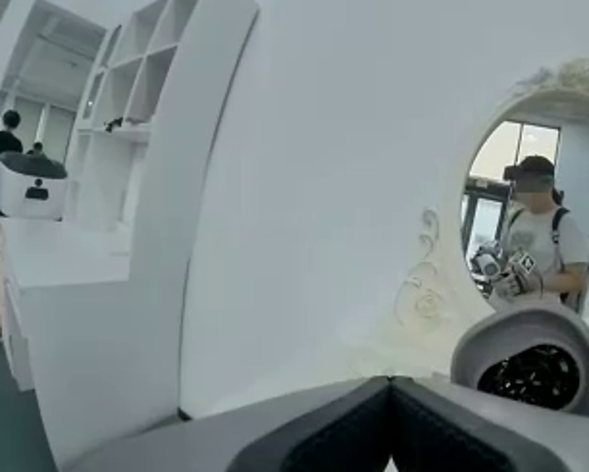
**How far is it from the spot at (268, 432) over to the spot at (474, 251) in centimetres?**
~68.1 centimetres

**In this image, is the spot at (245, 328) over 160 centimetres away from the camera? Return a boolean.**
false

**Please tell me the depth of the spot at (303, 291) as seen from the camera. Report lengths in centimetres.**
~86.0 centimetres

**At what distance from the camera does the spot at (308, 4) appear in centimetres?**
~94.0 centimetres

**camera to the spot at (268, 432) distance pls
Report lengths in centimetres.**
~6.9 centimetres

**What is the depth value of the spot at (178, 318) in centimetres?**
~117.6 centimetres

